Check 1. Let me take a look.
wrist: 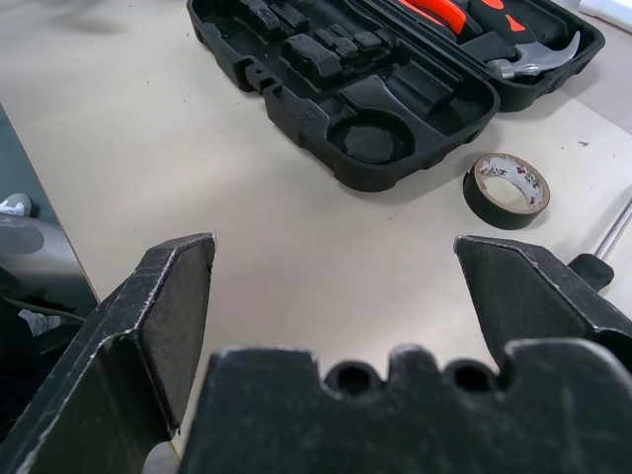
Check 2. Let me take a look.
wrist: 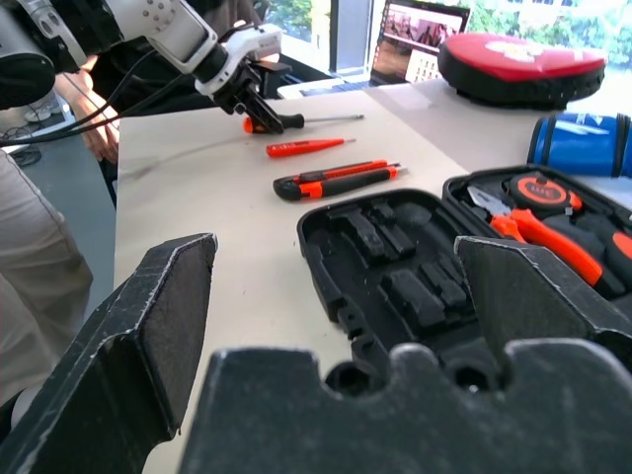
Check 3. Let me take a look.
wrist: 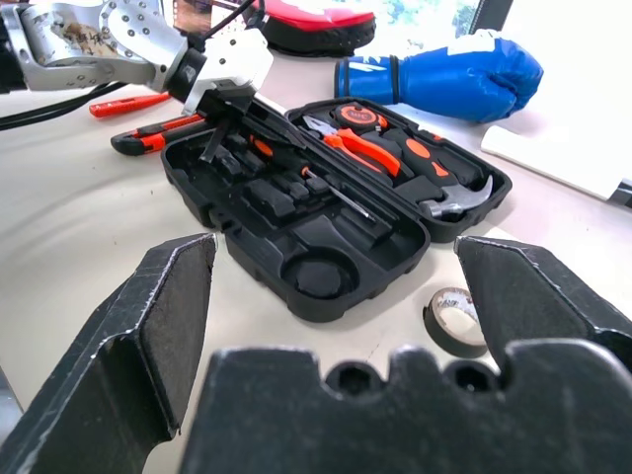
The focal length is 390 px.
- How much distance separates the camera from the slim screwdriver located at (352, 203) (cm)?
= 33.3
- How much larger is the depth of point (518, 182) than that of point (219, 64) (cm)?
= 9.2
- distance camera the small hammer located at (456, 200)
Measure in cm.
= 35.1
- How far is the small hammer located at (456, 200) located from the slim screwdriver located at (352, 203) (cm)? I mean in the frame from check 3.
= 9.8
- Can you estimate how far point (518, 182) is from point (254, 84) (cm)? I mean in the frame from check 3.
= 28.2
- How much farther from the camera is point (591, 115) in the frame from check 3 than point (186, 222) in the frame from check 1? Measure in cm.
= 33.0
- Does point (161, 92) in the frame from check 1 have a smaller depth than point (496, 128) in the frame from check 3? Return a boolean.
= true
